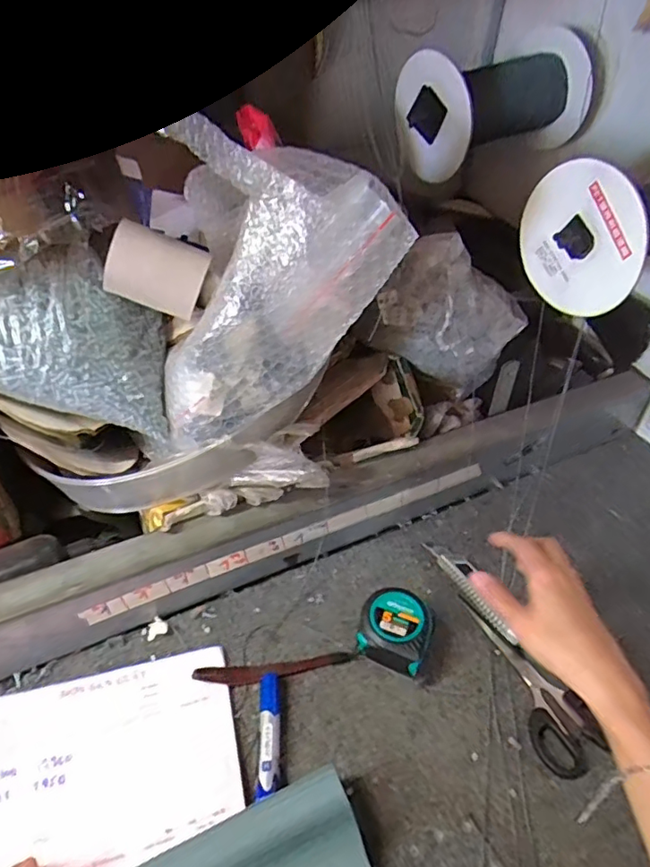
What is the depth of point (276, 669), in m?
0.480
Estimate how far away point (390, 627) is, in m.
0.481
